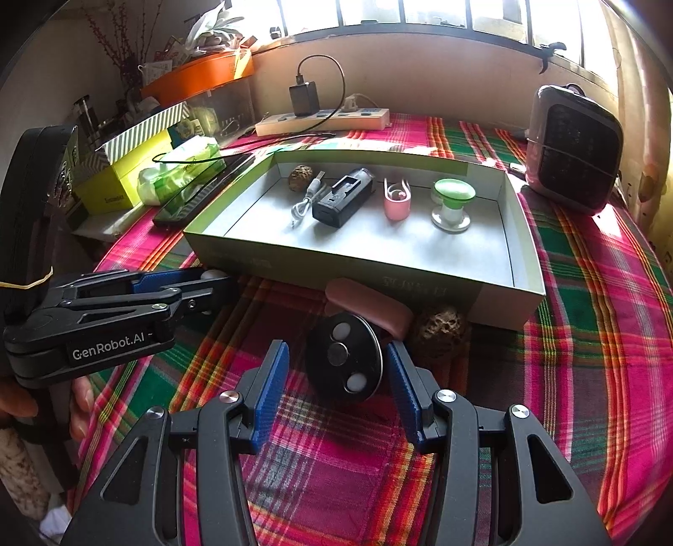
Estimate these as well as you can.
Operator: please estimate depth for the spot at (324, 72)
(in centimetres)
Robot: 45.2 centimetres
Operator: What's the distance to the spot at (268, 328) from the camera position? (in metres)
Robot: 0.154 metres
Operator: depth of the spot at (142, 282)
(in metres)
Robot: 0.141 metres
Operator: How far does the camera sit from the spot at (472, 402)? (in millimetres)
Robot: 107 millimetres
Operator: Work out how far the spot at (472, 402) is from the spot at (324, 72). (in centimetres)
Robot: 64.8 centimetres
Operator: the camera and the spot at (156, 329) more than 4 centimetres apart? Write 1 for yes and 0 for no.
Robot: 1
